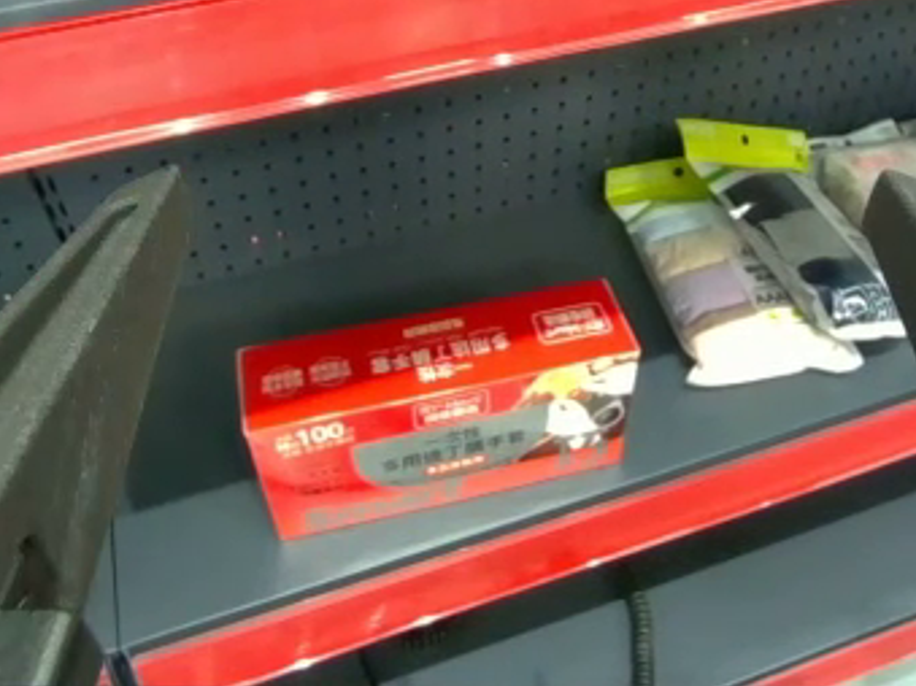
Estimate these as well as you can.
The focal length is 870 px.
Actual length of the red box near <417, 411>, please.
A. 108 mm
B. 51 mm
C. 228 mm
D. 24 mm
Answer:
C
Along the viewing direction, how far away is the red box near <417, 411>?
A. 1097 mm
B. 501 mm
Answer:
B
